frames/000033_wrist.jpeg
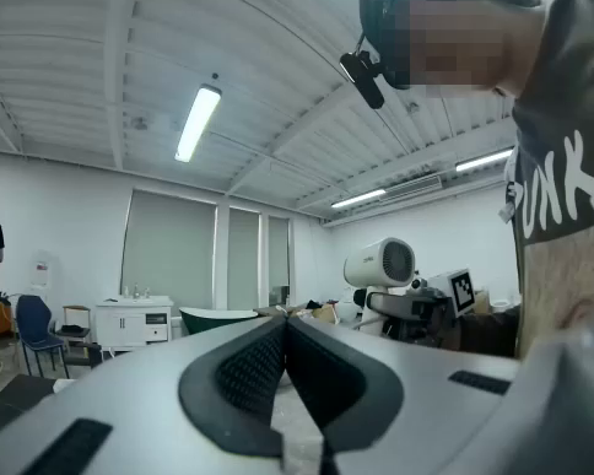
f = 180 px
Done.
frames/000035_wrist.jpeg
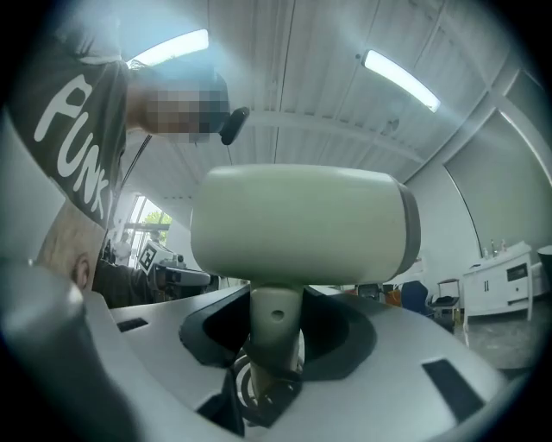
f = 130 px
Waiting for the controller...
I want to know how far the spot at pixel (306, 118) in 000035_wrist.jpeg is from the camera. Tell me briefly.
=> Close to 1.40 metres.
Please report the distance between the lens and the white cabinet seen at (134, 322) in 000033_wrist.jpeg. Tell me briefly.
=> 1.84 metres from the camera.
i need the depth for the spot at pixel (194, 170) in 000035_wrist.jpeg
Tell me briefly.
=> Roughly 2.20 metres.
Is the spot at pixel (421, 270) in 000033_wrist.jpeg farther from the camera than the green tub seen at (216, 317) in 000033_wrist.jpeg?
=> Yes
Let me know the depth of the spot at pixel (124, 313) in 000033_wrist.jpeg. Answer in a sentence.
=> The camera is 1.77 metres from the spot at pixel (124, 313) in 000033_wrist.jpeg.
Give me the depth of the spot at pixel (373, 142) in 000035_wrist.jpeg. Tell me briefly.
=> About 1.47 metres from the camera.
